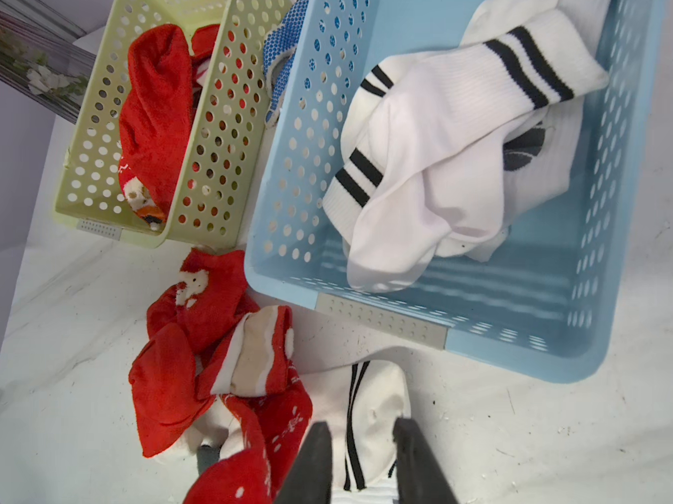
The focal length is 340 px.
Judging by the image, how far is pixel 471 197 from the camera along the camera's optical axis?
194 mm

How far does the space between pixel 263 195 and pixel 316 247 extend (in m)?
0.072

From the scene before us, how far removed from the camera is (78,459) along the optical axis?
430mm

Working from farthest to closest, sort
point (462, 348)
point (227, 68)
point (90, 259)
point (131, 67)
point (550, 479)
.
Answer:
1. point (90, 259)
2. point (131, 67)
3. point (227, 68)
4. point (550, 479)
5. point (462, 348)

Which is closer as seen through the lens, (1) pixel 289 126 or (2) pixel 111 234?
(1) pixel 289 126

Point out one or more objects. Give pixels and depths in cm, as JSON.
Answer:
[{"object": "blue basket", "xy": [525, 354], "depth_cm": 14.8}, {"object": "green basket", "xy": [238, 109], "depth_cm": 33.5}]

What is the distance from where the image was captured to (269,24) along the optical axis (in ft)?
1.157

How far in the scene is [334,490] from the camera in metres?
0.251

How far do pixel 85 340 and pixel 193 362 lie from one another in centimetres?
25.0

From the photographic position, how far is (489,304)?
23.2cm

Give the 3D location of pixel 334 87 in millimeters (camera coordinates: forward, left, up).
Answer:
(285, 1, 130)

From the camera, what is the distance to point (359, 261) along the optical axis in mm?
232

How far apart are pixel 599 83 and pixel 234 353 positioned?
0.323 m

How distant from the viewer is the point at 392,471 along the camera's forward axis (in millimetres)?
216

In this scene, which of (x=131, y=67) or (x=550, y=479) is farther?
(x=131, y=67)

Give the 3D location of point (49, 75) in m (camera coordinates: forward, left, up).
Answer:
(0.466, 0.374, 0.216)

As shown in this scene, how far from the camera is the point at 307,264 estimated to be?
290 mm

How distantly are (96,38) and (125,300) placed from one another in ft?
1.540
